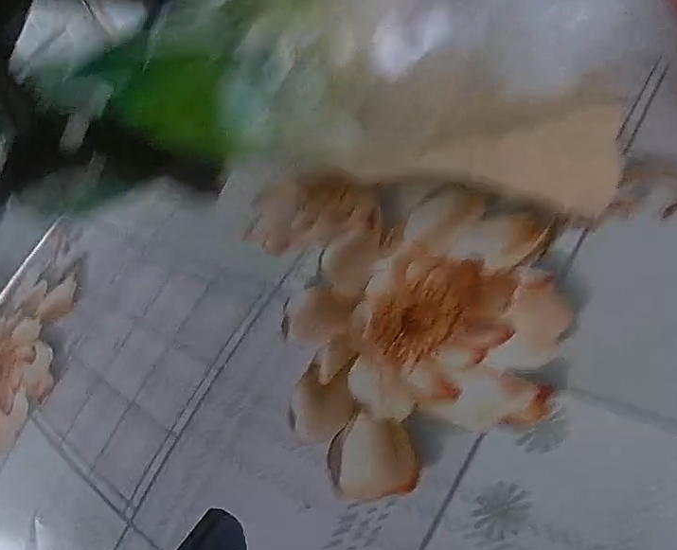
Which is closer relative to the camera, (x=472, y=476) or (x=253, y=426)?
(x=472, y=476)

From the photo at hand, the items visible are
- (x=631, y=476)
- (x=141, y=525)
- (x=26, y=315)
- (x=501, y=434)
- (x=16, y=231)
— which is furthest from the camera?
(x=16, y=231)

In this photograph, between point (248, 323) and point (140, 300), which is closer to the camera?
point (248, 323)

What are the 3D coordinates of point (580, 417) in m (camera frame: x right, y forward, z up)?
(0.073, 0.164, -0.043)

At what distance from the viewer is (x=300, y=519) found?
173 mm

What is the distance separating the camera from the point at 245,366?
22.2 centimetres

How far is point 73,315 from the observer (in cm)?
30.3

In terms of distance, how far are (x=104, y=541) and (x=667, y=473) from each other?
206 mm

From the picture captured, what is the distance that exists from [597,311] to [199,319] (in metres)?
0.164

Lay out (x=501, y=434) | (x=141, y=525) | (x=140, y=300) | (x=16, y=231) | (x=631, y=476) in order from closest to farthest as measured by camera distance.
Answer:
(x=631, y=476)
(x=501, y=434)
(x=141, y=525)
(x=140, y=300)
(x=16, y=231)

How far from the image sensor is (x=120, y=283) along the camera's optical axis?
30.0 centimetres

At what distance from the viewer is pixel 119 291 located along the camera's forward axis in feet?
0.969

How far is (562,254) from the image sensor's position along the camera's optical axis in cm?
20.1

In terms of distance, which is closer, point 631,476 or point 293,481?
point 631,476

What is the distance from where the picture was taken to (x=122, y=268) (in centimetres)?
30.8

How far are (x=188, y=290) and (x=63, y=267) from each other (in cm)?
12.8

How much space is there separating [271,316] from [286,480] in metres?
0.070

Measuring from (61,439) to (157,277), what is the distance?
9.2cm

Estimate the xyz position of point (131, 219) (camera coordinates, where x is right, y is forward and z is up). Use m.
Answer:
(-0.125, 0.336, 0.035)

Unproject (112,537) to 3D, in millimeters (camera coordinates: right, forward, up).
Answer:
(-94, 202, -97)

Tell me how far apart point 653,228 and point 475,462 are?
110 millimetres

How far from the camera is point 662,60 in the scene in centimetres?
24.2

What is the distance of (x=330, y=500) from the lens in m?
0.173
